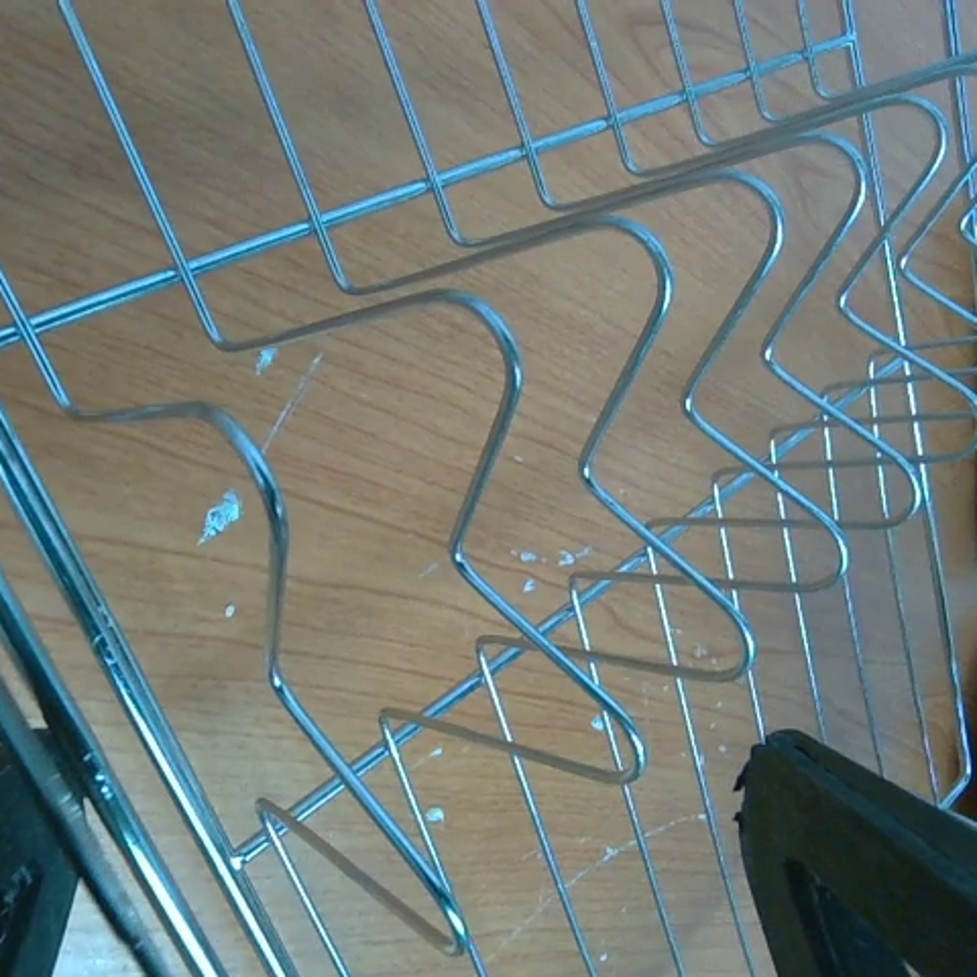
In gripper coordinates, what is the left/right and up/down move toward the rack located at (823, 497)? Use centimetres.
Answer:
right by 17.5 and down by 7.2
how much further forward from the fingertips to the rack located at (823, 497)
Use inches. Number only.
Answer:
9.2
